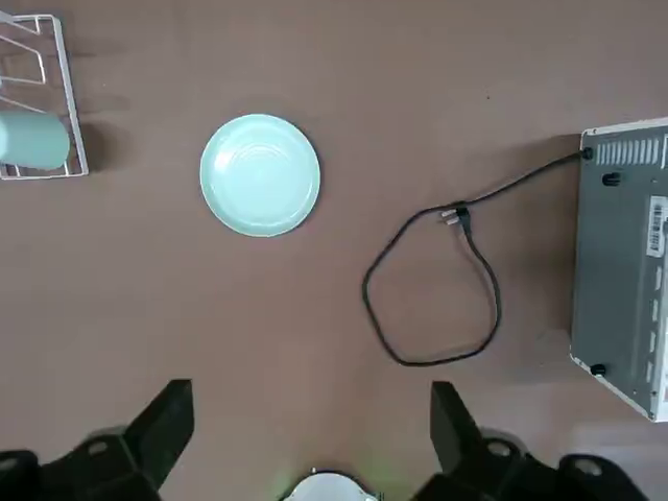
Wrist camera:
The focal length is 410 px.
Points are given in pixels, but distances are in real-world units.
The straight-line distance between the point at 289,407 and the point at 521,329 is 42.6 centimetres.
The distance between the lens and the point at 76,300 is 68.7 centimetres.
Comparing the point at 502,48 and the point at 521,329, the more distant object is the point at 521,329.
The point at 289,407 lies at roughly 72.5 centimetres from the camera.
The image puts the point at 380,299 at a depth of 67.7 centimetres.
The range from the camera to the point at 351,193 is 64.0 centimetres.
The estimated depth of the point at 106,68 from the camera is 60.6 centimetres.
